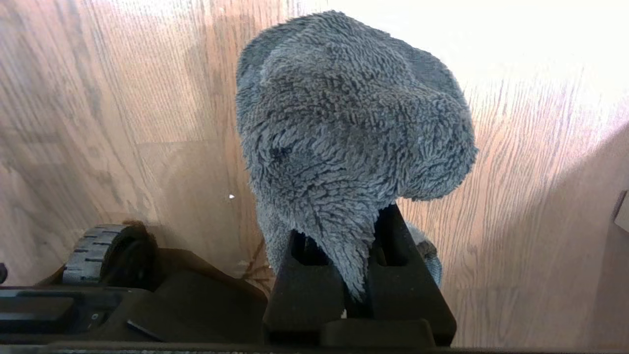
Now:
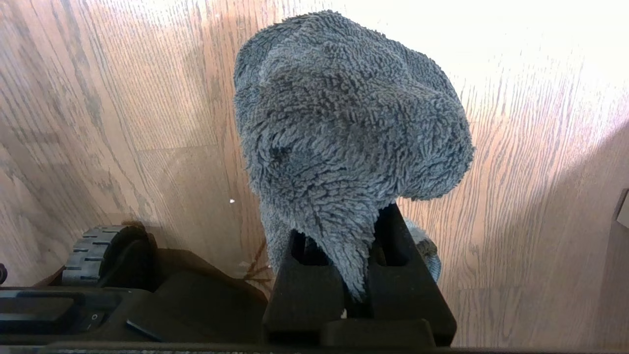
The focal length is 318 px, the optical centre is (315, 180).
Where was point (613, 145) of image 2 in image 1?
[612, 147]
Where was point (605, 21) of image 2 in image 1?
[607, 23]
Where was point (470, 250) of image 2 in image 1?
[468, 251]
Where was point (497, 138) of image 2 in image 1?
[497, 139]
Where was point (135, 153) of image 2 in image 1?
[135, 146]
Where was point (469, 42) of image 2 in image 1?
[472, 41]
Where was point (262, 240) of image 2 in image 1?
[261, 238]
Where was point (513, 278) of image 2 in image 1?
[510, 278]
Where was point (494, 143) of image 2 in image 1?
[495, 143]
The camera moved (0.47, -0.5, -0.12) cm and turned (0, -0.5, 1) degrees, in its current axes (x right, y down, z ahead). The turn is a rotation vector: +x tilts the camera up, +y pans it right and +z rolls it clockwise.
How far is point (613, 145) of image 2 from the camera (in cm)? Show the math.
Same point in image 1: (612, 147)
Lens distortion: small
Without the rotation = (612, 147) rotated by (0, 0.5, -1) degrees = (617, 141)
Shift in x = 617 - 613 = 4 px, too small to triangulate
Depth: about 46.6 cm
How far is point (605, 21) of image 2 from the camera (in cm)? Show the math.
Same point in image 1: (607, 23)
Lens distortion: small
Without the rotation = (607, 23) rotated by (0, 0.5, -1) degrees = (609, 17)
Shift in x = 609 - 605 = 4 px, too small to triangulate
Depth: about 40.1 cm
